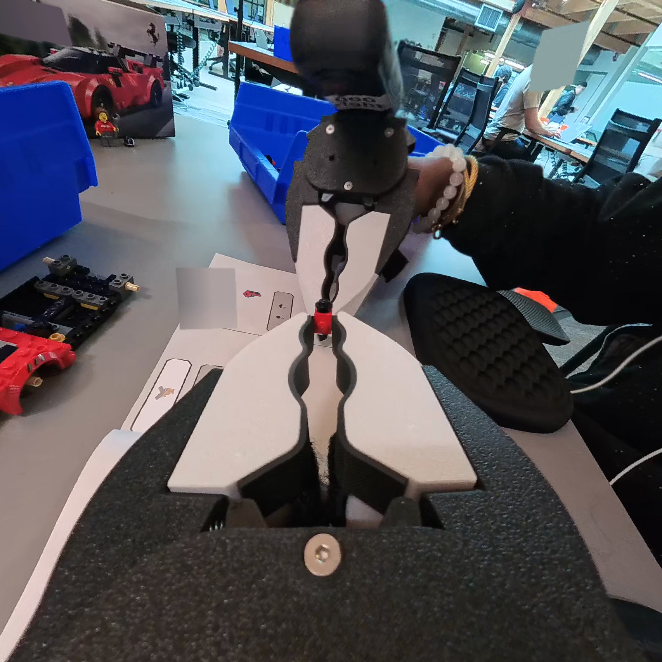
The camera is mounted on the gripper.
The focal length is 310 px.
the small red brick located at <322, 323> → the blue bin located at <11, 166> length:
22.4 centimeters.
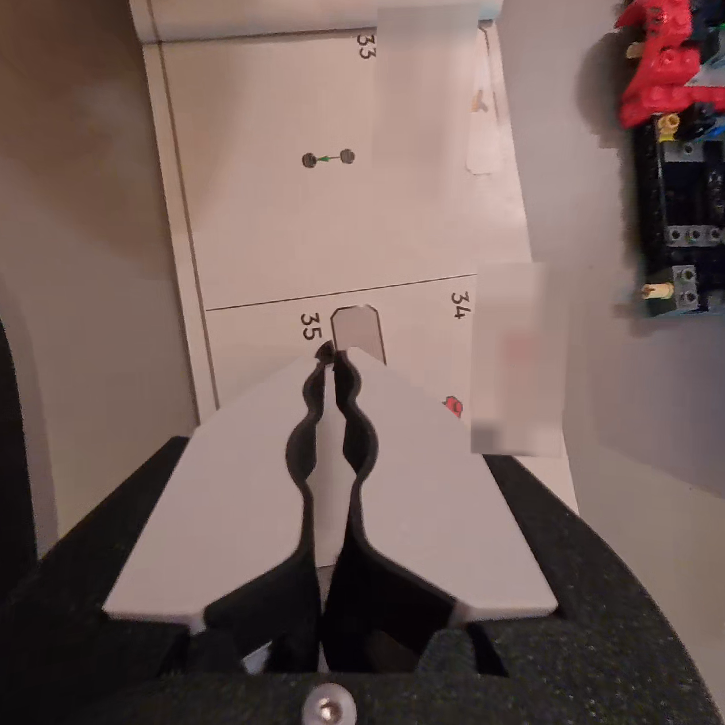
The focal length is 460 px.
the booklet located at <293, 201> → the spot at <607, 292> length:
12.2 centimeters.
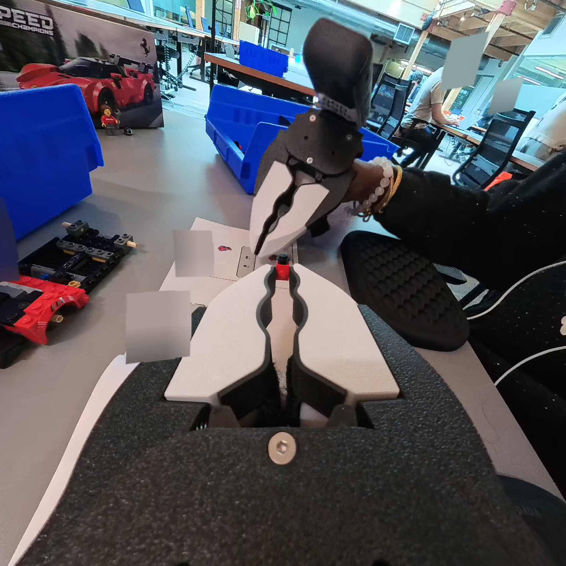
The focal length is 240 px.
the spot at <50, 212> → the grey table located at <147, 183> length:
13.0 centimeters.
